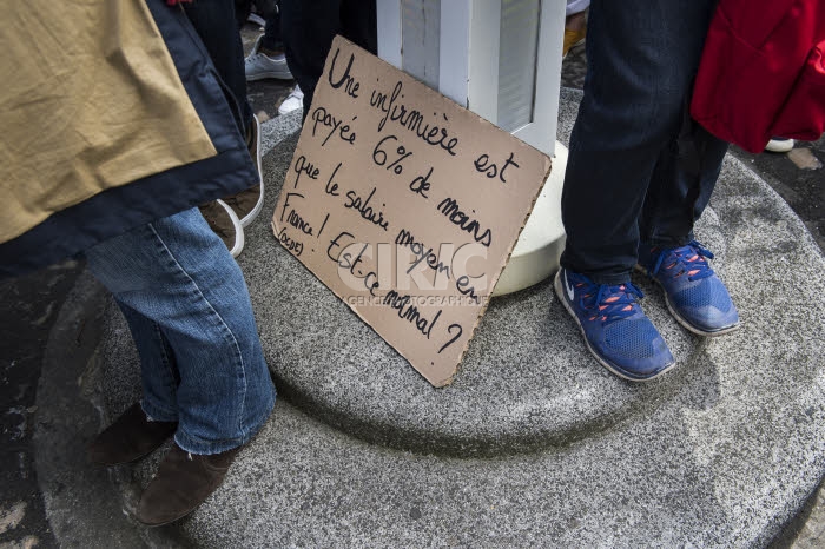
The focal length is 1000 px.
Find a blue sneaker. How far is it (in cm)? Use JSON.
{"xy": [614, 326], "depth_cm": 167.9}
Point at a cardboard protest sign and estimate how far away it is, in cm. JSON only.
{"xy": [404, 206], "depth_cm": 174.9}
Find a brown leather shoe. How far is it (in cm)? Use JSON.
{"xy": [182, 484], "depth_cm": 159.7}
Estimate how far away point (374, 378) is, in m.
1.682
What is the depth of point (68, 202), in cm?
123.0
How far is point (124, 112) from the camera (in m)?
1.218
